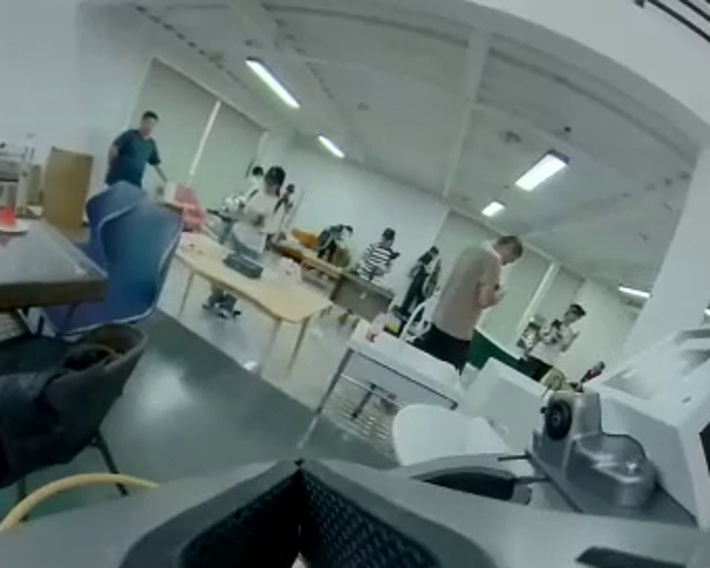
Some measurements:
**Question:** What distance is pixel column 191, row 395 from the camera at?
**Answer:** Around 1.39 meters.

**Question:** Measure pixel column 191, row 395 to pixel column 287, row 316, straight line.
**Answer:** About 0.70 meters.

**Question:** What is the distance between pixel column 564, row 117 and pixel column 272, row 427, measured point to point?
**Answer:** Close to 3.43 meters.

